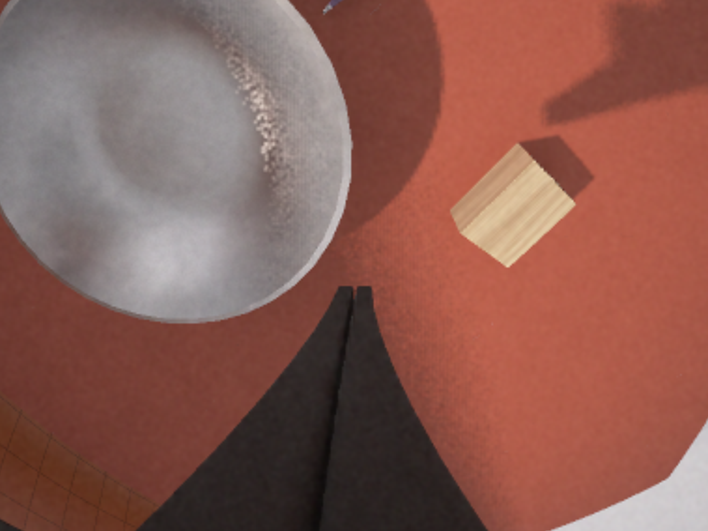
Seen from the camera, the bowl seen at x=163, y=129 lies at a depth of 17.1 centimeters.
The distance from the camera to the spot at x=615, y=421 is 40.7 centimeters.
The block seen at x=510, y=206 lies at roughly 18.7 centimeters from the camera.
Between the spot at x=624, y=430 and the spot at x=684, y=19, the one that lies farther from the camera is the spot at x=624, y=430.
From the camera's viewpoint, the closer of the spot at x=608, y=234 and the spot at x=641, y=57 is the spot at x=641, y=57.
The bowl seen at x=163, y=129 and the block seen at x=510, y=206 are 16.1 centimeters apart.
